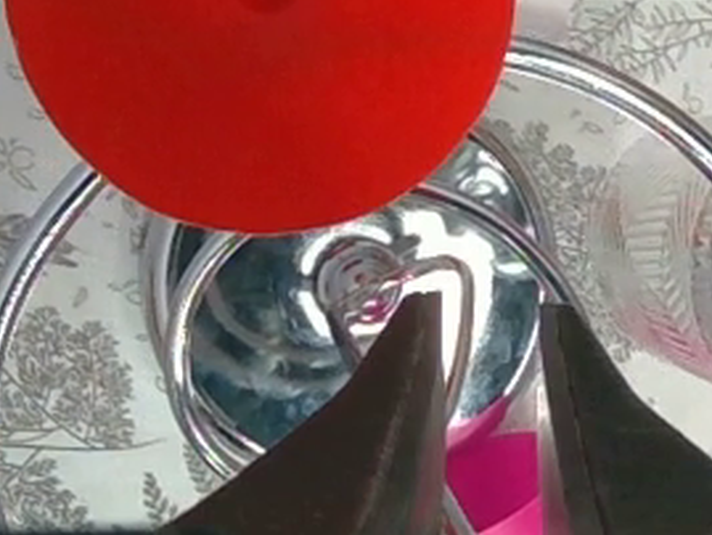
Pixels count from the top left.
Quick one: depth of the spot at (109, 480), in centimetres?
About 42 centimetres.
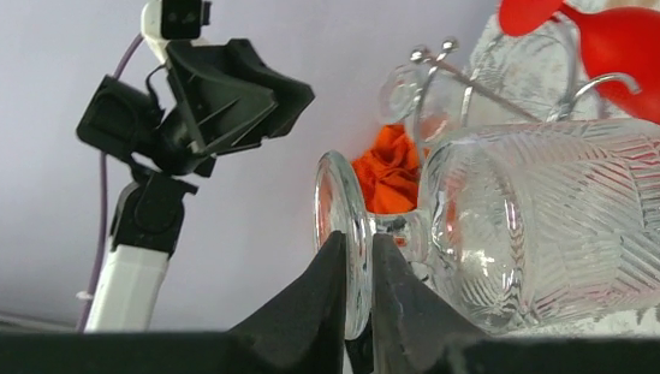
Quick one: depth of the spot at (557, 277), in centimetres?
About 14 centimetres.
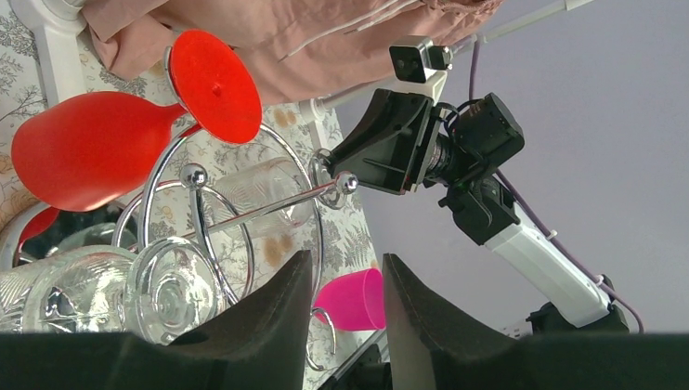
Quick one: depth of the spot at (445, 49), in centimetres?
About 40 centimetres.
